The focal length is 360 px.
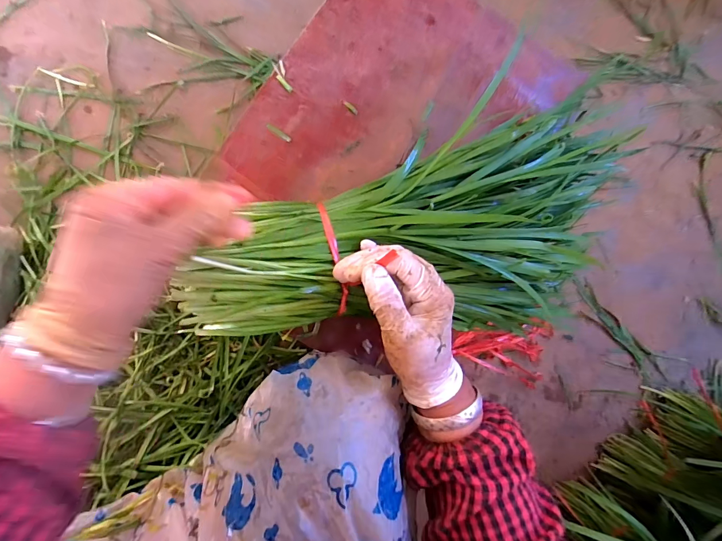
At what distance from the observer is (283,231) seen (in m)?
0.309

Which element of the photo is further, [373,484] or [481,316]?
[481,316]

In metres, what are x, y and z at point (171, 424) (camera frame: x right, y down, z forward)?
(-0.290, 0.236, 0.553)

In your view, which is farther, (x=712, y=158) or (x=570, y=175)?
(x=712, y=158)

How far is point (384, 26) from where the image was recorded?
1.358 ft

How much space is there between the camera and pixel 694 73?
0.856 metres

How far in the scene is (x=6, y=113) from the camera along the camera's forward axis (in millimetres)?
641

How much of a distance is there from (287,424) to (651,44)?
1.106 metres

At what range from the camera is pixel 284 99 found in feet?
1.280

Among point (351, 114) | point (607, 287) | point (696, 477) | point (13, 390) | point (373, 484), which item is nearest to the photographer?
point (13, 390)

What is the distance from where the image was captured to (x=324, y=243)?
1.037ft

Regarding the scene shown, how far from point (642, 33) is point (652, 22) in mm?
52

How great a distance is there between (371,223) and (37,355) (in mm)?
236

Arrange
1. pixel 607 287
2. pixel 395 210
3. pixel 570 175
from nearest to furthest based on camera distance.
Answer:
1. pixel 395 210
2. pixel 570 175
3. pixel 607 287

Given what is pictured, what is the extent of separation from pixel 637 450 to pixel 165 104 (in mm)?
1162

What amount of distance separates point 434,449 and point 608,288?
0.747 meters

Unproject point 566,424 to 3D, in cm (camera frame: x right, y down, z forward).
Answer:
(44.9, 33.7, 79.2)

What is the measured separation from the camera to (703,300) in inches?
33.85

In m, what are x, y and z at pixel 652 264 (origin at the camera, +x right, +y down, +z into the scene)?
(0.690, -0.014, 0.857)

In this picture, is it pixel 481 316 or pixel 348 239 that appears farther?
pixel 481 316

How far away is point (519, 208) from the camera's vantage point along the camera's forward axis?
353mm

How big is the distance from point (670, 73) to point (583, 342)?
670 mm

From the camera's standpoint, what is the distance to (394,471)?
0.937 feet
